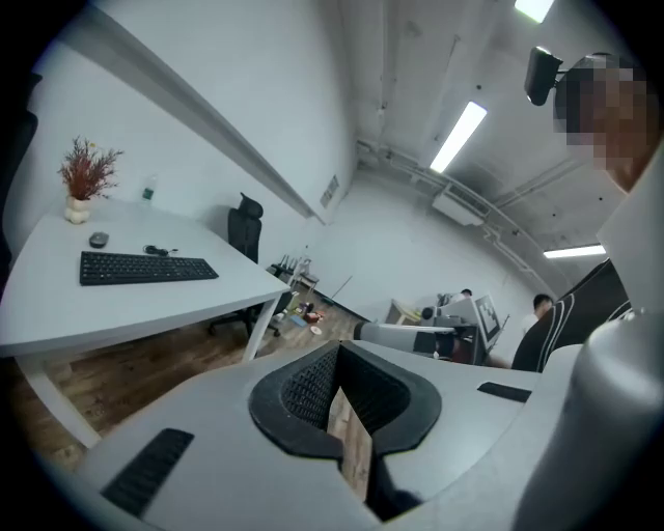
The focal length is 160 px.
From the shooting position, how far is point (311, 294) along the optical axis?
10.674 ft

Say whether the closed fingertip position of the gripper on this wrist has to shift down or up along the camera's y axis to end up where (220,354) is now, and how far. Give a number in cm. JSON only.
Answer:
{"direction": "down", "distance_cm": 60.5}

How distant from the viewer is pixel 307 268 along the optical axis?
2977 mm

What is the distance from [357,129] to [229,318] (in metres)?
3.183

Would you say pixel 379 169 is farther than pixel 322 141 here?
Yes

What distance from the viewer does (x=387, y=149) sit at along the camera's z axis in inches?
87.21

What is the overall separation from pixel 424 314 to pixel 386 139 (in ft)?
9.963

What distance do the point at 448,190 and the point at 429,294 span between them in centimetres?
210.1

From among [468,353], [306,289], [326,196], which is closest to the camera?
[468,353]

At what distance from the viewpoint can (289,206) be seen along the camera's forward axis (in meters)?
2.120

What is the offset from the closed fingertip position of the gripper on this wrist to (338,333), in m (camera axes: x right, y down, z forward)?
(0.028, 0.973, 2.144)

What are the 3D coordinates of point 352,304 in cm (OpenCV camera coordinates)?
(34.3, 84.3, 332.0)

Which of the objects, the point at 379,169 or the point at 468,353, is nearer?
the point at 468,353

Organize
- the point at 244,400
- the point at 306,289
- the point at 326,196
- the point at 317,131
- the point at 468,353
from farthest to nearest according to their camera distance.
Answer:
the point at 306,289 → the point at 326,196 → the point at 317,131 → the point at 468,353 → the point at 244,400

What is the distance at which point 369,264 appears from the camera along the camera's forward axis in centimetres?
326.7

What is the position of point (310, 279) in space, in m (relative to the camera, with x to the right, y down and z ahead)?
(-0.448, 0.248, 2.717)

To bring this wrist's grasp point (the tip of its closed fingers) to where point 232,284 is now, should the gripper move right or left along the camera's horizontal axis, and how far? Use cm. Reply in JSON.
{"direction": "left", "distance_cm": 40.6}

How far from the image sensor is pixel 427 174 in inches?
96.39

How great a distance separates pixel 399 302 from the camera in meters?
3.137

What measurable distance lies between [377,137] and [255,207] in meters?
2.292

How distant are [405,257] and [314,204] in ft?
6.904

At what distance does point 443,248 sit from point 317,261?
2776mm

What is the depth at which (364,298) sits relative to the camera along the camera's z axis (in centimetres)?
328.2

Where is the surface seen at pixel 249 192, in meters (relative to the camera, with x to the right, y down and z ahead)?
(-0.863, -0.729, 1.366)

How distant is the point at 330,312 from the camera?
2.881 meters

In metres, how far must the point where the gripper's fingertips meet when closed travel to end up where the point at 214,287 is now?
0.541

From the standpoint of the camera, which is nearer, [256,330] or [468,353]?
[468,353]
